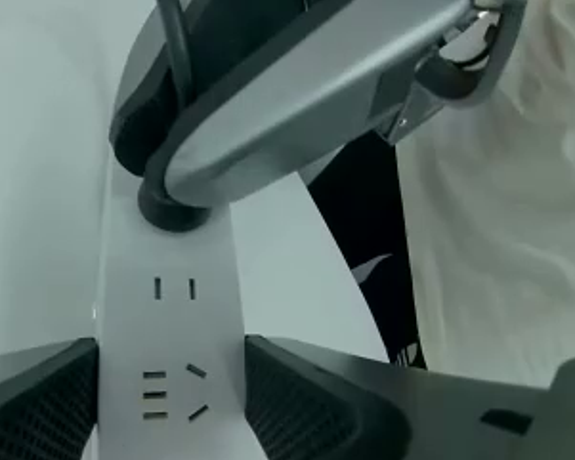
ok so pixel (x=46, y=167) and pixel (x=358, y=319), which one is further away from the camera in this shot pixel (x=358, y=319)
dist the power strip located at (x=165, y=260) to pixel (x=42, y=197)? 7.8 centimeters
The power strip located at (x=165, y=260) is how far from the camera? 9.2 centimeters
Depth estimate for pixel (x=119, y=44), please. 16.2 centimeters
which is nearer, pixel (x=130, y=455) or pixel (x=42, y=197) pixel (x=130, y=455)
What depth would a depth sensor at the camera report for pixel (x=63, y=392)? 5.5 centimeters
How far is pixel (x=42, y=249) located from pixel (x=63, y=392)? 7.5 centimeters
